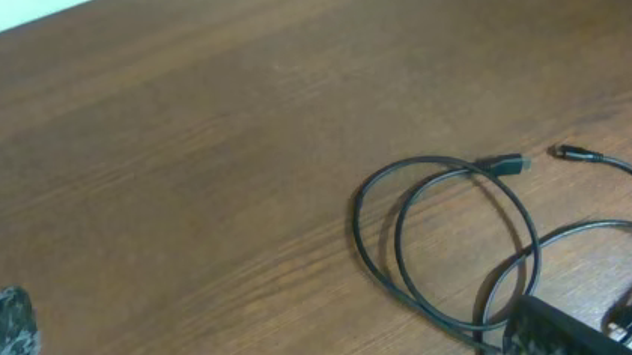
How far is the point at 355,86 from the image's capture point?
1.756ft

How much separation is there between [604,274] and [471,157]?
154 millimetres

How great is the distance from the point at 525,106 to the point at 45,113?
20.20 inches

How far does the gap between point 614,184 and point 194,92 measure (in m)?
0.44

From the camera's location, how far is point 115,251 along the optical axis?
0.43 metres

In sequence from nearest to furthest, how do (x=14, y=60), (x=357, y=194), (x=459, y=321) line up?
(x=459, y=321) → (x=357, y=194) → (x=14, y=60)

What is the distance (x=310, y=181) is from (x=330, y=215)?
0.131 ft

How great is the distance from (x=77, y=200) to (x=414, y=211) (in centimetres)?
32.2

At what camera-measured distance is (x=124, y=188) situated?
462 mm

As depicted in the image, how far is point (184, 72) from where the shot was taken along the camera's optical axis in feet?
1.73

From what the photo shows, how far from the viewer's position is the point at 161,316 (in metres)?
0.41

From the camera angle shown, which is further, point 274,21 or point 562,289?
point 274,21

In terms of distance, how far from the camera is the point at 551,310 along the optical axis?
0.09 meters

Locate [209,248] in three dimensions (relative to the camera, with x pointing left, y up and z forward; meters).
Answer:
(0.097, -0.065, 0.443)

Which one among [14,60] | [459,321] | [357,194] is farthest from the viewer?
[14,60]

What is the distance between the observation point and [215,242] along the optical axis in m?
0.45

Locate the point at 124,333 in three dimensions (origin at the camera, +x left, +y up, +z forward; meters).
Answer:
(0.161, -0.130, 0.406)

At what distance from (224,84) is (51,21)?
0.23 meters

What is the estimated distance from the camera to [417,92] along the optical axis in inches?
21.17

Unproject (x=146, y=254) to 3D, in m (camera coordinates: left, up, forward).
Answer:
(0.153, -0.070, 0.436)

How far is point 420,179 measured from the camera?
0.49 meters

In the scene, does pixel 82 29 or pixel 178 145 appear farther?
pixel 82 29

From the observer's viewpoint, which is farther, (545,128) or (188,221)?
(545,128)
